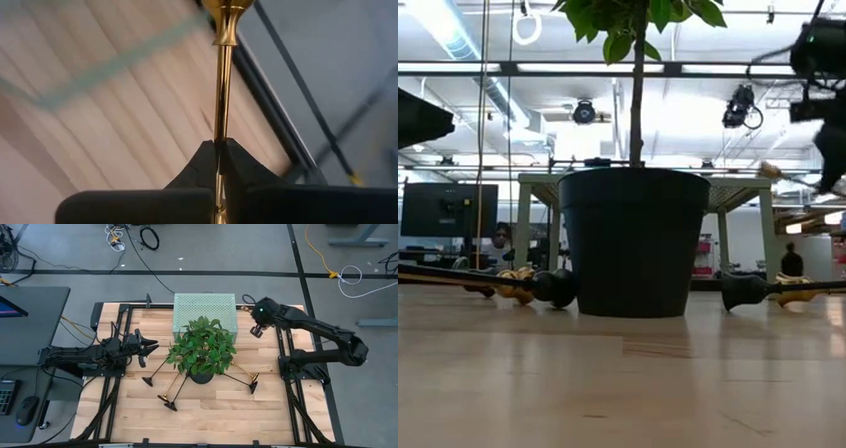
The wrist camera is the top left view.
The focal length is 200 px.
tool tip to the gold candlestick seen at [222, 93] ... 0.031 m
